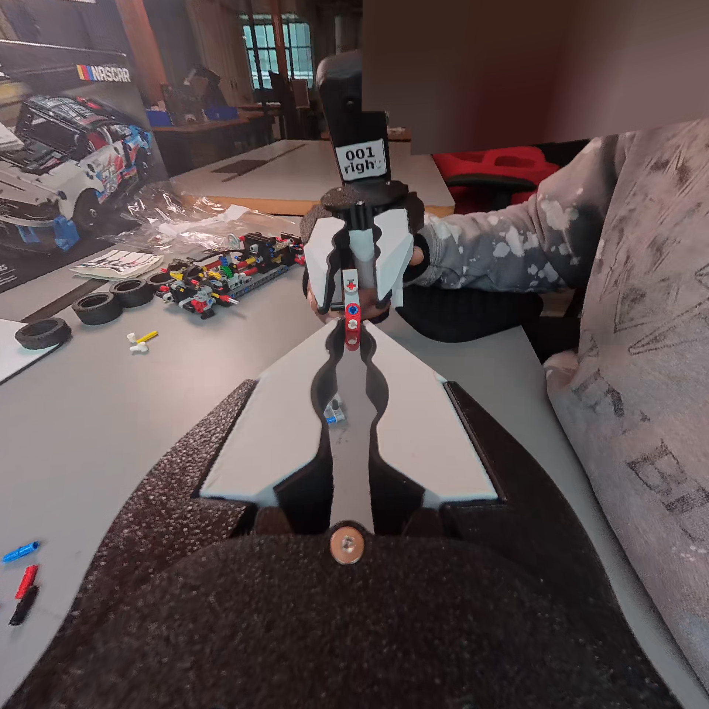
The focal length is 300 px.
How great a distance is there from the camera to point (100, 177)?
1.652 feet

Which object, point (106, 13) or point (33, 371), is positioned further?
point (106, 13)

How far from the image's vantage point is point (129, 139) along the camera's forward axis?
1.761 ft

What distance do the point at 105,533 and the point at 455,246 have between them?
15.44 inches

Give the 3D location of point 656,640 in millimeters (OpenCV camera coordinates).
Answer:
(154, 146, 152)

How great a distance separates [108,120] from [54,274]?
277 mm

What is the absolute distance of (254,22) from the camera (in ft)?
13.751

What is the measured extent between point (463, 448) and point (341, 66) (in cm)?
25.1

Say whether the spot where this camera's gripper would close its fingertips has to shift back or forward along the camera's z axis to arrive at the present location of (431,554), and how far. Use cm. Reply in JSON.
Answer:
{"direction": "back", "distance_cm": 10.2}

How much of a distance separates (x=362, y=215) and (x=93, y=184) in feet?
1.759

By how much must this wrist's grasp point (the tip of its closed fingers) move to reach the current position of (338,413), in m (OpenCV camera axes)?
(-0.014, 0.065, 0.105)

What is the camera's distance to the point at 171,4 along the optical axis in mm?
3256

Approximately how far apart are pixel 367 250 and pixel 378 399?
0.179m

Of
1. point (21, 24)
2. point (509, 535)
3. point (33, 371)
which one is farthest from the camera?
point (21, 24)

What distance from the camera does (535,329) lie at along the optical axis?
1.248 ft

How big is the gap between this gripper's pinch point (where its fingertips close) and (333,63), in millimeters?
187

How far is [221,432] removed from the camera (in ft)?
0.255

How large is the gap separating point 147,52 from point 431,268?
4.086 m

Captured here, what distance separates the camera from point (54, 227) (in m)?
0.458

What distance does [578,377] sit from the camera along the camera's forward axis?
0.234 m

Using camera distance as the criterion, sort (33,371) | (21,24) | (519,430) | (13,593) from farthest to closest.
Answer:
(21,24), (33,371), (519,430), (13,593)

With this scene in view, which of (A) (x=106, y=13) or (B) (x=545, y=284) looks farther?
(A) (x=106, y=13)

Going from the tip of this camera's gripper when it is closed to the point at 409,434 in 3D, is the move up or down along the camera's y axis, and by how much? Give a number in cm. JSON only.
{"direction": "down", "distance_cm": 3.5}

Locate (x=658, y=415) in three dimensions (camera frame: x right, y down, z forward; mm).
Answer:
(171, 34, 168)

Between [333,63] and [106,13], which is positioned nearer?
[333,63]

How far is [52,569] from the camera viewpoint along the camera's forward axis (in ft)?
0.570

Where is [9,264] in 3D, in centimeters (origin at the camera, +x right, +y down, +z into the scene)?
(-48.3, -12.6, 41.7)
